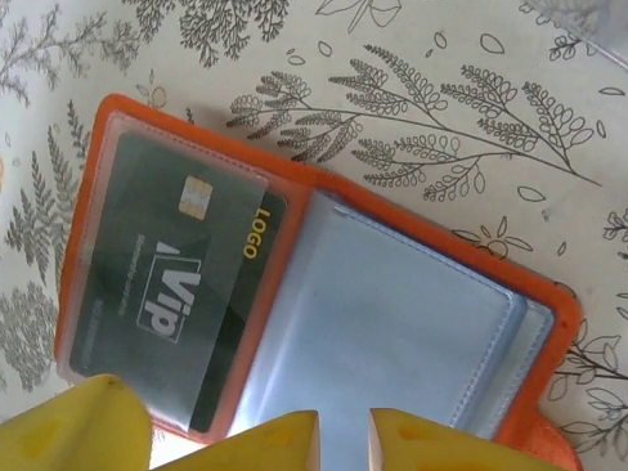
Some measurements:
Point (55,340) sits 180 millimetres from the camera.
Point (171,448) is at a depth of 199 millimetres.
Comparing point (183,327) with point (599,59), the object at greater depth is point (183,327).
Looking through the camera, point (610,366) is about 109 millimetres away.
